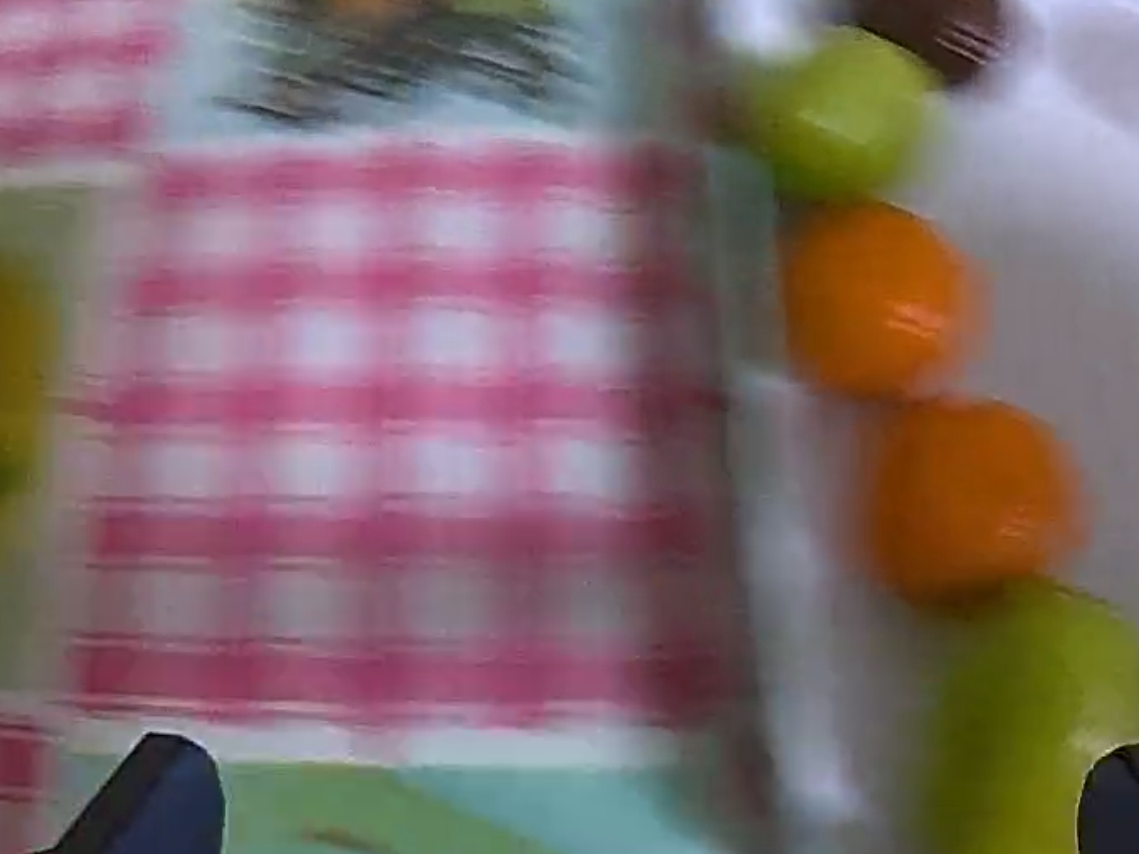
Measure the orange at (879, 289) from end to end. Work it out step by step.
Actual span ≈ 3.4 cm
Endpoints: (879, 204), (879, 395)
Span in the image = 395 - 204 = 191 px
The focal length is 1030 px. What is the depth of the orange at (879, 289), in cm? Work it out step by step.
Depth = focal length · actual span / span in the image = 1030 · 3.4 / 191 = 18.3 cm
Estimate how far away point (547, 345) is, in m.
0.194
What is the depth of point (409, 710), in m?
0.167
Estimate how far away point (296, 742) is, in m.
0.163
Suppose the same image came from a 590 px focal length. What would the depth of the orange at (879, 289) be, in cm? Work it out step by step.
Depth = focal length · actual span / span in the image = 590 · 3.4 / 191 = 10.5 cm
